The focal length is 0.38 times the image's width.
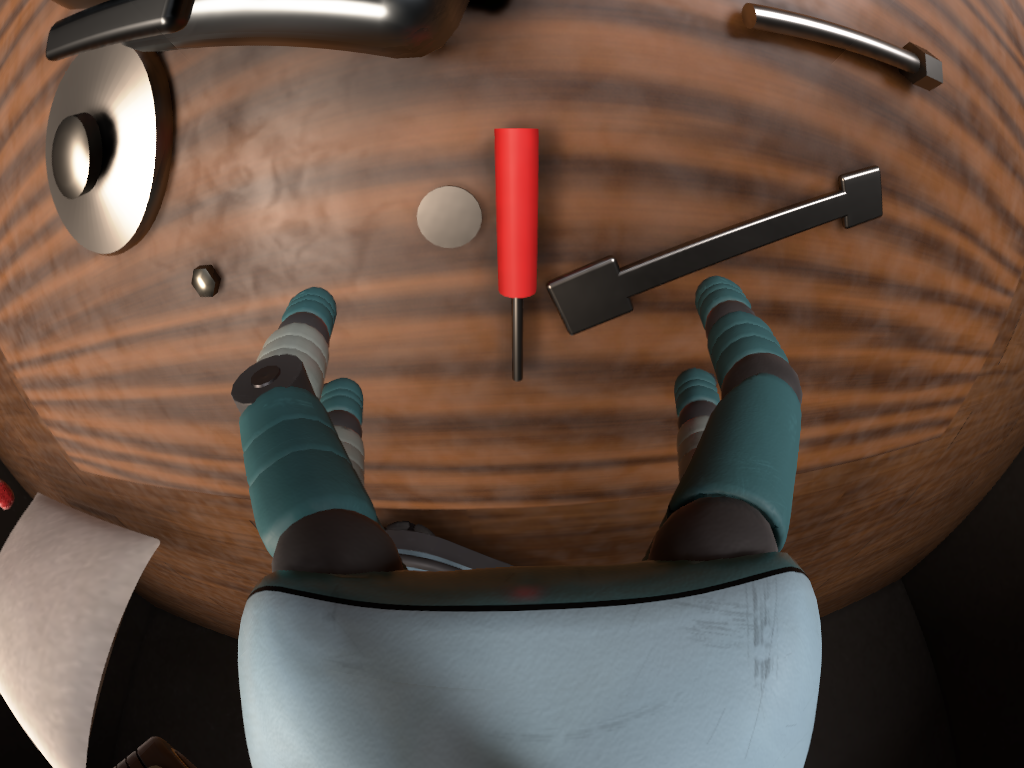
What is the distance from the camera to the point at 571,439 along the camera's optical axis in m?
0.34

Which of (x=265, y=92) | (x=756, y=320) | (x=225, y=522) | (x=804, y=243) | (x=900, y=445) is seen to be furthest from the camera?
(x=225, y=522)

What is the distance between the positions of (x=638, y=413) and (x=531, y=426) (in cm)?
9.3

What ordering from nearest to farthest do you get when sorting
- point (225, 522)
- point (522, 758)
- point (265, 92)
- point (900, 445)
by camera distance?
point (522, 758)
point (265, 92)
point (900, 445)
point (225, 522)

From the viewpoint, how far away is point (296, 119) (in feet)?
0.57

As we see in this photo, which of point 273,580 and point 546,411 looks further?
point 546,411

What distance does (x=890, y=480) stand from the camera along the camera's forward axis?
58.3 centimetres

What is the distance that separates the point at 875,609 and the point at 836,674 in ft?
1.89

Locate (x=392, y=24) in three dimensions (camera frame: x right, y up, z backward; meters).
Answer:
(-0.049, 0.147, -0.105)

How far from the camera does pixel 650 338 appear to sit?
27.7cm

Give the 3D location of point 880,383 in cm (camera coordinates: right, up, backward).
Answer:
(42.4, 0.1, -30.6)

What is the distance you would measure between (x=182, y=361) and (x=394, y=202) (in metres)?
0.27

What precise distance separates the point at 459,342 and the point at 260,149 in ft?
0.65

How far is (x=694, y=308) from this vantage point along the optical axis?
0.26 meters

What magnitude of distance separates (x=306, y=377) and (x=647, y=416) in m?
0.30

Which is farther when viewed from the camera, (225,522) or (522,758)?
(225,522)

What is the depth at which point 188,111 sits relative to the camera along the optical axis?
0.15 meters

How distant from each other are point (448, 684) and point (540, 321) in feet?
0.83

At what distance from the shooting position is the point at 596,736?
2.1 centimetres

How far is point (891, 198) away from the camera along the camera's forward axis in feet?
0.61

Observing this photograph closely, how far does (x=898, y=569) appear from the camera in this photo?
49.76 inches

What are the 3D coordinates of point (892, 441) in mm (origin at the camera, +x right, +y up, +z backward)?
(561, -85, -374)

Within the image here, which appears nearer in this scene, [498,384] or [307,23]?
[307,23]
